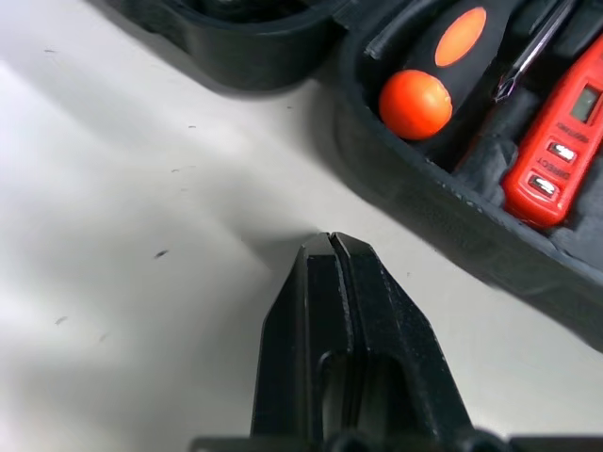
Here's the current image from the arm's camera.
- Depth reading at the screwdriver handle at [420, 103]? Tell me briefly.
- Maybe 10.1 centimeters.
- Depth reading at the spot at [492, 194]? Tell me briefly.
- Maybe 9.5 centimeters.
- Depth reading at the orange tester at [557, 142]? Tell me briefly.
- Maybe 10.2 centimeters.
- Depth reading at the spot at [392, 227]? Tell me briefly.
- Maybe 11.0 centimeters.
